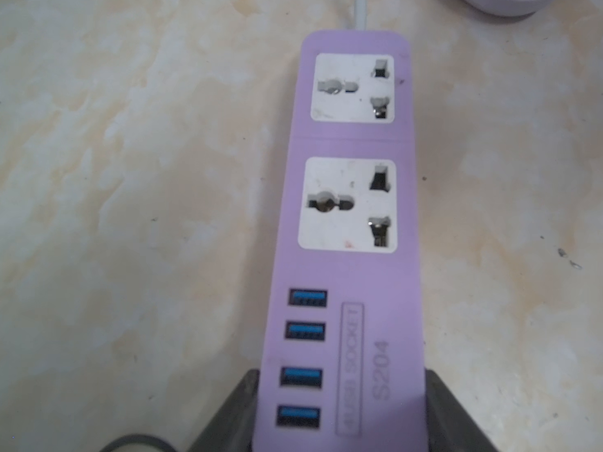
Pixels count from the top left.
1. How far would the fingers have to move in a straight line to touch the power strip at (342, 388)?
approx. 20 mm
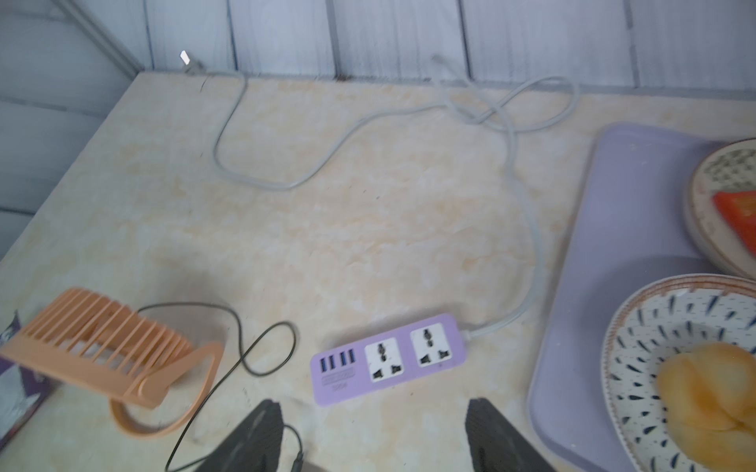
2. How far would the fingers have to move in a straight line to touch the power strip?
approx. 175 mm
